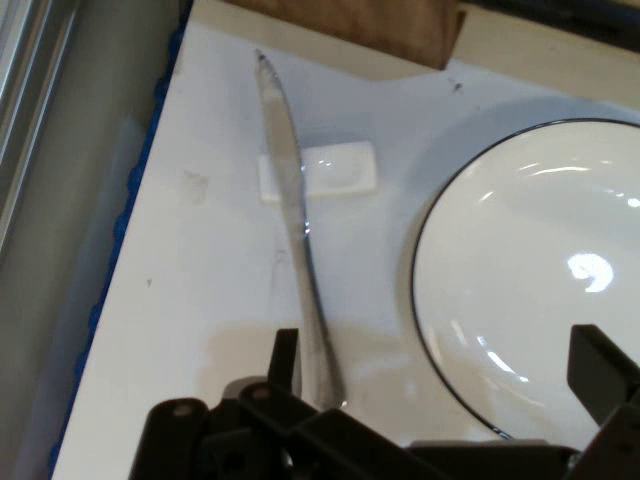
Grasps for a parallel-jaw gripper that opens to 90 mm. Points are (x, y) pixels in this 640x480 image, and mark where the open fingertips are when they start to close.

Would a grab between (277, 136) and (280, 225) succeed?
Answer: Yes

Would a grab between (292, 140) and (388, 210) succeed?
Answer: No

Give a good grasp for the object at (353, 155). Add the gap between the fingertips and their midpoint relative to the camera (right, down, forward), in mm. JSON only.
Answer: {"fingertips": [[315, 135], [321, 218]], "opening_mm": 54, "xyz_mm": [-1, -40, 384]}

